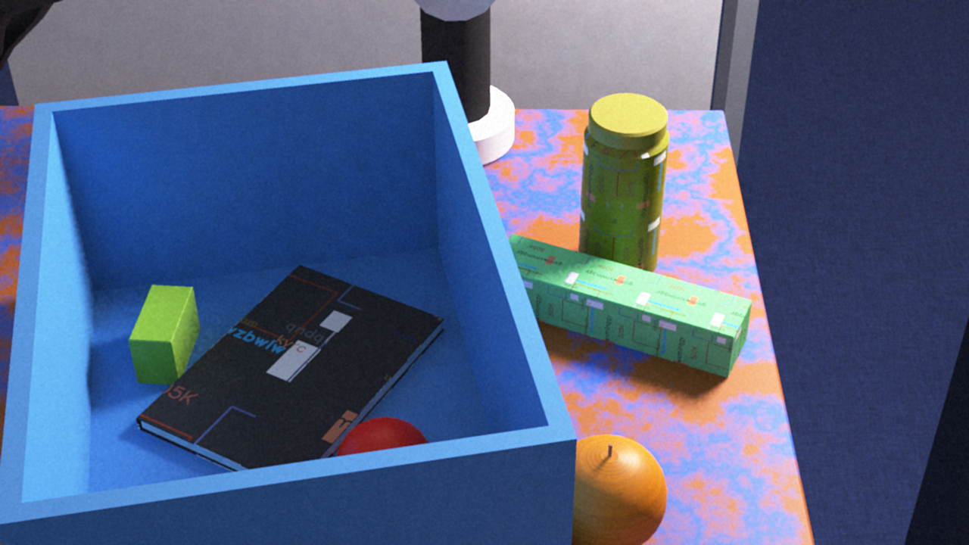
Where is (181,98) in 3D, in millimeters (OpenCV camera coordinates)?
(-219, -126, 1009)

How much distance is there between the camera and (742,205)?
1192 millimetres

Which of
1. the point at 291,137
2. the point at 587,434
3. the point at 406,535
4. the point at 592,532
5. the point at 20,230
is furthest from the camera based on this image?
the point at 20,230

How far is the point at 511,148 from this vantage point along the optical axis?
1259mm

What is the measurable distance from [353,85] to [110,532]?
0.425 metres

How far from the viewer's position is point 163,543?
73.1 cm

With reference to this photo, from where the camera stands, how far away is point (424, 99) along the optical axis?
3.446 feet

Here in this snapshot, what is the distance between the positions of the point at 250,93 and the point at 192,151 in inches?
2.56

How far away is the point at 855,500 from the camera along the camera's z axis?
212.8 cm

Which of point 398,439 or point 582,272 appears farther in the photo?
point 582,272

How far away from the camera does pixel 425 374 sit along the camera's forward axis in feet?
3.364

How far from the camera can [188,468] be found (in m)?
0.953

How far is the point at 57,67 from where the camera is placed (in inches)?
57.16

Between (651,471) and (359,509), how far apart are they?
212 millimetres

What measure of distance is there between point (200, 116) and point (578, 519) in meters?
0.409

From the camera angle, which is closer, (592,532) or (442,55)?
(592,532)

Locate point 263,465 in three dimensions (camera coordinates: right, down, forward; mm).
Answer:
(-149, 130, 940)
